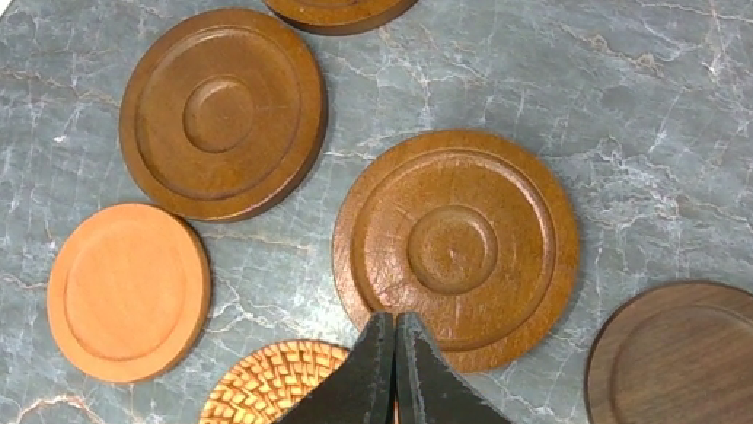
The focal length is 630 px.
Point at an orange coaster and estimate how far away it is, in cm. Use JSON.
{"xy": [128, 295], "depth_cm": 31.3}
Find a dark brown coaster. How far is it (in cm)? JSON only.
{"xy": [702, 367], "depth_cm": 25.5}
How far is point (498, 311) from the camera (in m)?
0.27
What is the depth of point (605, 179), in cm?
28.0
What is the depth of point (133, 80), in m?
0.33
